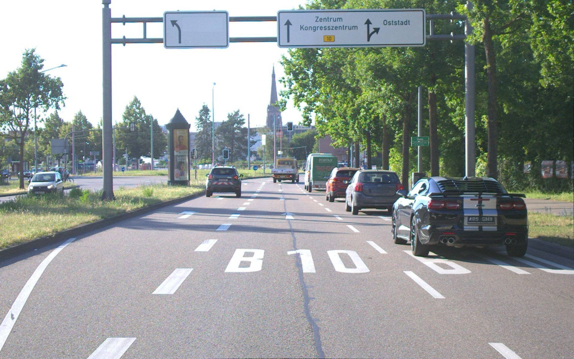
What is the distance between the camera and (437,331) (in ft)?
31.0

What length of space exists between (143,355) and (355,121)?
6161 centimetres

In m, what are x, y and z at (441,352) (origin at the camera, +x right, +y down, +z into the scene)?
(1.28, 1.43, 8.37)

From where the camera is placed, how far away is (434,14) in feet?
114

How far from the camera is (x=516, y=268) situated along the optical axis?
15.2 m

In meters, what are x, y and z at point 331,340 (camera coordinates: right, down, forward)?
(0.40, 1.43, 8.96)

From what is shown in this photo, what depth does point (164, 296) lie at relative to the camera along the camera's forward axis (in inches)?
457

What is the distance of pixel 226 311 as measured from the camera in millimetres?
10466

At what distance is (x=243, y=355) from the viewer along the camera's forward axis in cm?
824

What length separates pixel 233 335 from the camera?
9.12 m

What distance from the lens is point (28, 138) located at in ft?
260

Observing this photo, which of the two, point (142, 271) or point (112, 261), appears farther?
point (112, 261)

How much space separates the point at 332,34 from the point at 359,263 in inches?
777

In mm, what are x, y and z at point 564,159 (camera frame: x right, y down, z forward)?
(13621, -794, 49846)

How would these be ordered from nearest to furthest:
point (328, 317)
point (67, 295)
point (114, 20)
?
point (328, 317) < point (67, 295) < point (114, 20)

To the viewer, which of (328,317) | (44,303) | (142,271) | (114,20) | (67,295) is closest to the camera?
(328,317)

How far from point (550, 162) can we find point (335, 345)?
44.5 m

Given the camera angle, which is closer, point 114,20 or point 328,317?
point 328,317

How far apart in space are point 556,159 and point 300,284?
130 feet

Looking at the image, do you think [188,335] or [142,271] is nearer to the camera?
[188,335]

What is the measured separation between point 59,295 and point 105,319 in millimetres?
1884

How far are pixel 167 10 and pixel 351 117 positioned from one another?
1423 inches

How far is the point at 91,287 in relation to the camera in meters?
12.4
